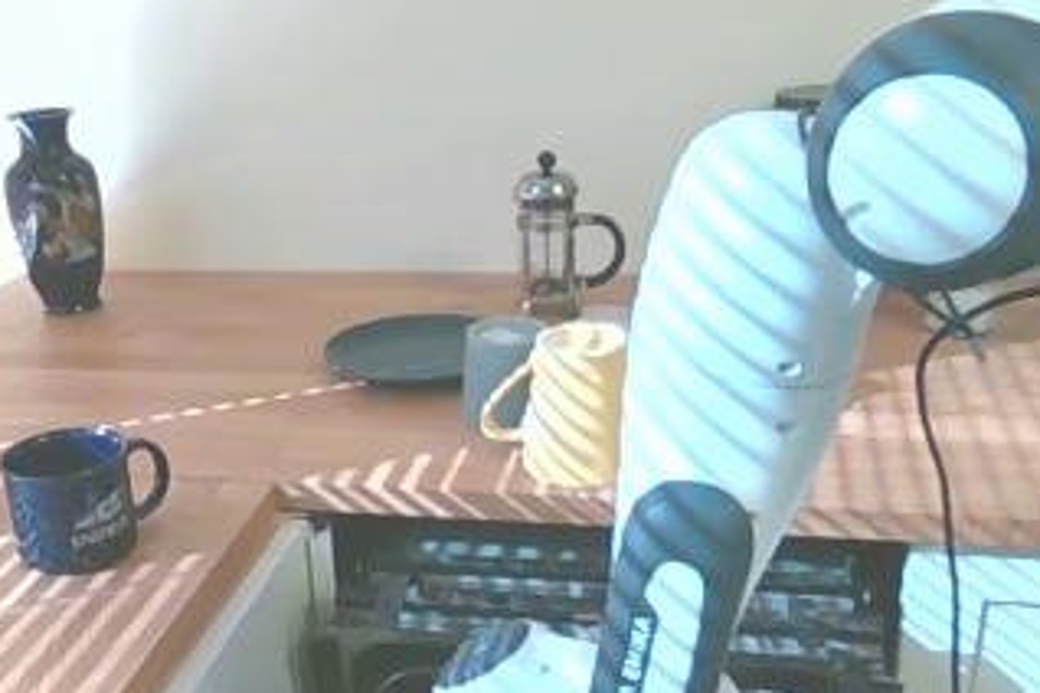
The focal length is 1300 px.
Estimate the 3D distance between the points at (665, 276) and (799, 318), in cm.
6.7
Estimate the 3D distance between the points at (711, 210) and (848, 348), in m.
0.094
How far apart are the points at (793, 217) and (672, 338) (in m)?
0.081
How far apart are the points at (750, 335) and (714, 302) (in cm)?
2.2
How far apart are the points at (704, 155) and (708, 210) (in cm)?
2.8
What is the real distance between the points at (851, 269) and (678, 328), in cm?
8.2
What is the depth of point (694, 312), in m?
0.615
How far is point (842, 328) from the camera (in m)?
0.605
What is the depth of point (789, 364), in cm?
60.6
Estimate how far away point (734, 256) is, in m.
0.596
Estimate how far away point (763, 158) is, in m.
0.585
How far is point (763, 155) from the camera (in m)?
0.585
